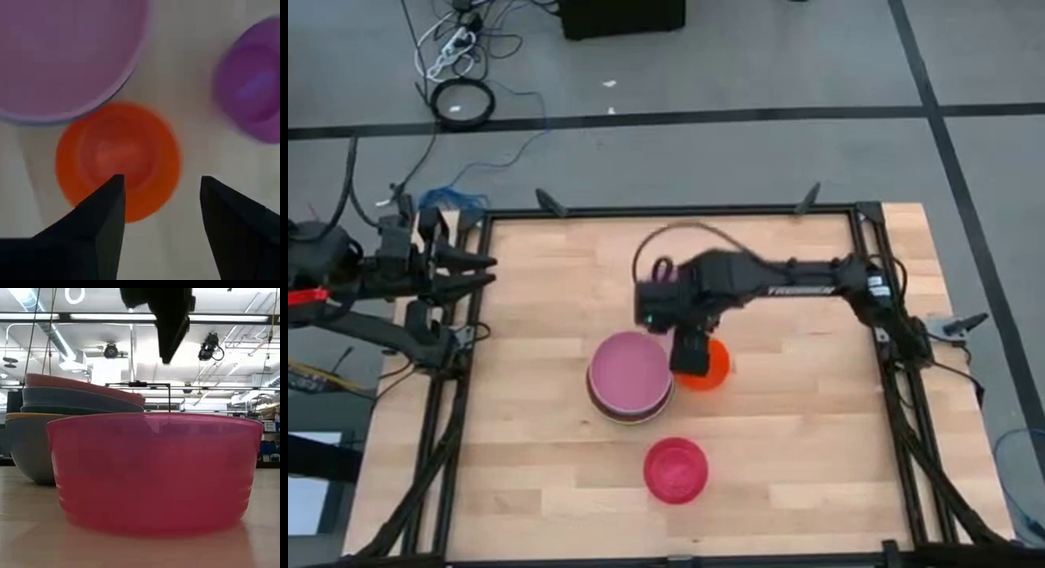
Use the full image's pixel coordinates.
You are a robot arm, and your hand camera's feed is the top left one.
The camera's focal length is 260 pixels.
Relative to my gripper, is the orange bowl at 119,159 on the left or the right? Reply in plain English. From the hand's current position, the orange bowl at 119,159 is to the left.
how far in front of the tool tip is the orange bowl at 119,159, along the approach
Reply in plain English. Moving straight along its axis, the tool tip reaches the level of the orange bowl at 119,159 after 160 mm.
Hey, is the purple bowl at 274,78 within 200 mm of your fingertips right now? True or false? false
